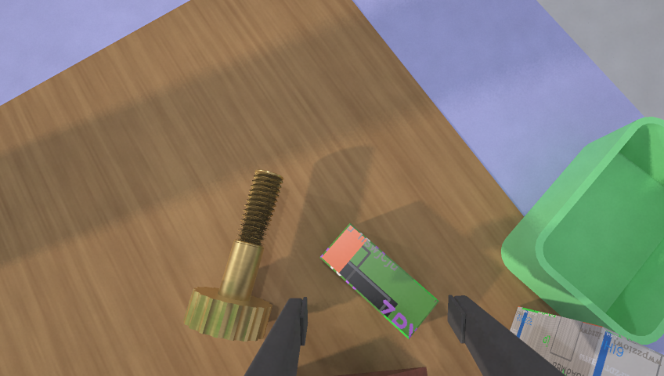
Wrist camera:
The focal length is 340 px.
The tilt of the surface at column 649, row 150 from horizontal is 90 degrees.
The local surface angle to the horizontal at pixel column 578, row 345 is 90 degrees.
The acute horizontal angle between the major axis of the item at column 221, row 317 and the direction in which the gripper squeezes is 75 degrees.
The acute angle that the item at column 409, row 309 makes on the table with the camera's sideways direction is 42 degrees.
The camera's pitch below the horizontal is 77 degrees.
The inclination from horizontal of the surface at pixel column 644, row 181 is 0 degrees.
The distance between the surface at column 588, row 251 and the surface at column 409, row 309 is 0.104 metres.
